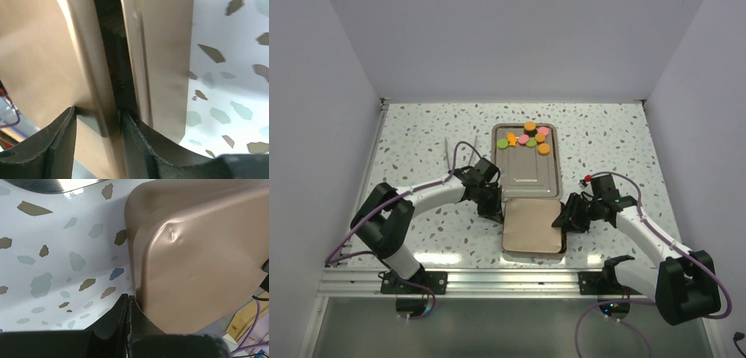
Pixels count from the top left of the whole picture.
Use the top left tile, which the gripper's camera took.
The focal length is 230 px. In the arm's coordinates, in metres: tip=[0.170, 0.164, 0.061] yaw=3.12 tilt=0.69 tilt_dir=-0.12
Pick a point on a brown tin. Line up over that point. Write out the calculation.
Brown tin: pixel (28, 30)
Spot straight below the gripper: (98, 112)
Error right in the image ≈ -0.038 m
Error up in the image ≈ 0.054 m
Image right, in the arm's axes = (cos(yaw), sin(yaw)) = (cos(3.12), sin(3.12)) = (-1.000, 0.022)
Image up, in the arm's axes = (-sin(yaw), cos(yaw)) = (-0.022, -1.000)
Move = error right × image right + error up × image up = -0.038 × (-1.000, 0.022) + 0.054 × (-0.022, -1.000) = (0.037, -0.055) m
Goal = tip + move = (0.170, 0.164) + (0.037, -0.055) = (0.207, 0.109) m
Length of the move = √(0.037² + (-0.055)²) = 0.066 m
Already lined up (within 0.02 m)? 0.066 ≥ 0.02, so no
